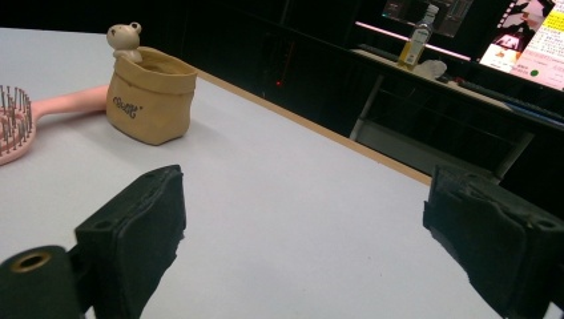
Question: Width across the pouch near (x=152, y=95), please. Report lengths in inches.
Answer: 3.1 in

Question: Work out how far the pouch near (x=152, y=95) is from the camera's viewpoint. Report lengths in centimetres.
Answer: 26.8 cm

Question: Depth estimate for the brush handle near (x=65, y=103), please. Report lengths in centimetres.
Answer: 27.3 cm

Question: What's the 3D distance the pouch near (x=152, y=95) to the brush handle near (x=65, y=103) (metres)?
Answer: 0.086 m

